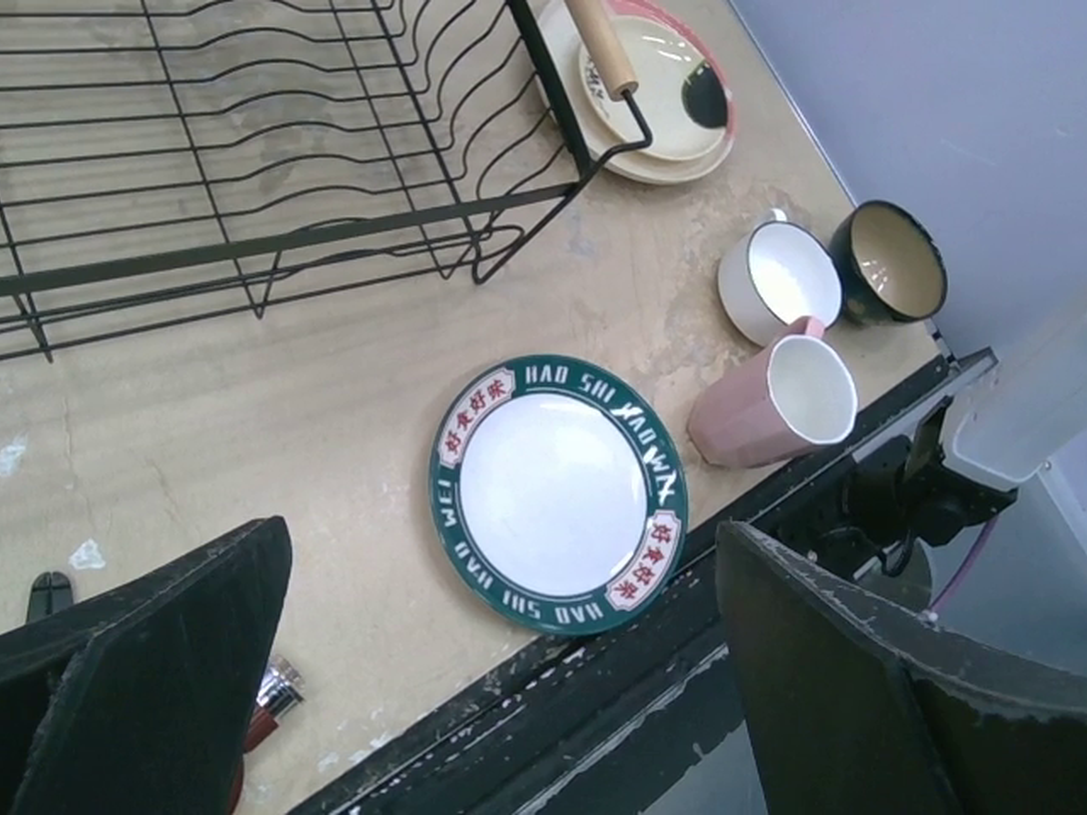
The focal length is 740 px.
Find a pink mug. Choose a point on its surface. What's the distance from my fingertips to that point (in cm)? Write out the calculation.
Where the fingertips would meet: at (499, 532), depth ≈ 14.8 cm
Pink mug: at (773, 411), depth ≈ 50.1 cm
Ahead = object depth - fingertip depth = 50.1 - 14.8 = 35.3 cm
Right of the fingertips ≈ 17.0 cm
Down from the fingertips ≈ -2.4 cm
Distance = sqrt(ahead^2 + right^2 + down^2) = sqrt(35.3^2 + 17.0^2 + (-2.4)^2) = 39.3 cm
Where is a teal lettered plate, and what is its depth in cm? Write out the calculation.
Pixel: (559, 483)
Opposite edges: (558, 357), (558, 632)
Size in pixels = 632 - 357 = 275 px
Actual size ≈ 19.7 cm
Distance from the camera = focal length * actual size / size in pixels = 740 * 19.7 / 275 = 53.0 cm
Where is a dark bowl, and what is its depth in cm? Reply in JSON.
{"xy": [884, 250], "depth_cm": 68.6}
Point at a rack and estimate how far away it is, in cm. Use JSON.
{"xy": [128, 165], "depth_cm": 48.2}
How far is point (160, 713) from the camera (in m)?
0.095
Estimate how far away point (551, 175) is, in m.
0.627
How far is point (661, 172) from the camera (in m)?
0.652
